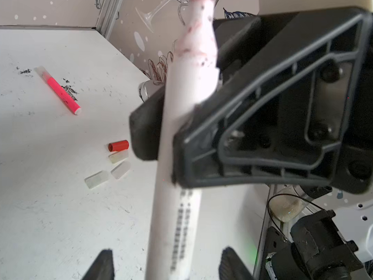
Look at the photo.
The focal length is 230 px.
1. Determine the left-right offset of the white pen located at (188, 95) from the fingertips.
Right 7 mm
2. What is the distance between the camera and the white pen located at (188, 95)?
65 mm
